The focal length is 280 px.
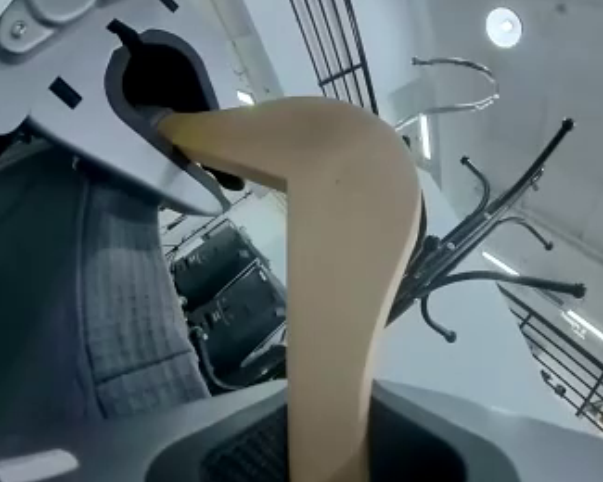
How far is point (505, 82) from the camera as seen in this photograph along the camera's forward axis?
3.307m

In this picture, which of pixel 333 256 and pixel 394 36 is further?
pixel 394 36

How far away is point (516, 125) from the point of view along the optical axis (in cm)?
362.1

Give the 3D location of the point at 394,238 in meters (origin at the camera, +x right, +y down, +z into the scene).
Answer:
(0.033, -0.001, 0.095)

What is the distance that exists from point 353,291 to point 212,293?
3094 millimetres

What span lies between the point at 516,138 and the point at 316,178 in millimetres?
5443

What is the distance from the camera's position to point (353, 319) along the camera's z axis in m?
0.092

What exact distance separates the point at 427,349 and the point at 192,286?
2.448 m

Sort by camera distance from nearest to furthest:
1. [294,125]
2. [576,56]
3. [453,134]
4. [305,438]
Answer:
[305,438] → [294,125] → [576,56] → [453,134]

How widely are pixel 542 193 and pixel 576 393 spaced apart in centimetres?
343.8

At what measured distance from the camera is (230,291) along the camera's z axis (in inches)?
114.59

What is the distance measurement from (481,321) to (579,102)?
352.5 cm

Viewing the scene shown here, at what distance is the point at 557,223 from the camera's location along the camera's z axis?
3.947 metres

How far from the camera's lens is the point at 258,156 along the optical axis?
0.117m

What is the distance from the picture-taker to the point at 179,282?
302.7 centimetres

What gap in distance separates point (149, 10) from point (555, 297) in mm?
6935

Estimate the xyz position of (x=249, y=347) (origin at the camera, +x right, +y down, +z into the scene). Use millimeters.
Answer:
(-516, 1020, 2623)

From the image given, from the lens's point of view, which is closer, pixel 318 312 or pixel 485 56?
pixel 318 312

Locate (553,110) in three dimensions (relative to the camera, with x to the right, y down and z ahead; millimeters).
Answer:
(3667, -2001, 2927)

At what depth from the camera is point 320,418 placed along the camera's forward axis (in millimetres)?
86

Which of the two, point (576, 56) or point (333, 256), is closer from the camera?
point (333, 256)

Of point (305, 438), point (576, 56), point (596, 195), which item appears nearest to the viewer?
point (305, 438)

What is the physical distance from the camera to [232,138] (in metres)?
0.114
